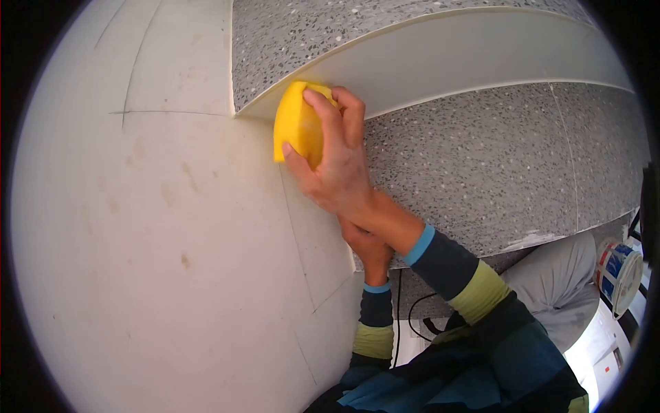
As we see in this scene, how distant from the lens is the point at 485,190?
269 millimetres

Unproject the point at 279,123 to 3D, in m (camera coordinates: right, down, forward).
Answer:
(-0.059, -0.100, 0.208)

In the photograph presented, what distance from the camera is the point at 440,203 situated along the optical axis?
311 millimetres

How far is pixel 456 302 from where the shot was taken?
0.228 m

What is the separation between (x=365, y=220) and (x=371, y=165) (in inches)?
6.05

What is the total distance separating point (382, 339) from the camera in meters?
0.339

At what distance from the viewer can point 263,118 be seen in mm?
244

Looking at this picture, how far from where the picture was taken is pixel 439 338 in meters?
0.373

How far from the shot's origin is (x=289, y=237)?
0.278m

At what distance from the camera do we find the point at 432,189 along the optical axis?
31.3cm

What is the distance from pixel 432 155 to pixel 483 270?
0.622 ft

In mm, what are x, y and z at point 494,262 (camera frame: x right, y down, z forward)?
(443, 126, 448)

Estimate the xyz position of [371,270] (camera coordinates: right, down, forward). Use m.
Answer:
(0.062, 0.091, 0.340)

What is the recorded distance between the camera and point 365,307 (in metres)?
0.369

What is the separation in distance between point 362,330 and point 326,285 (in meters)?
0.124
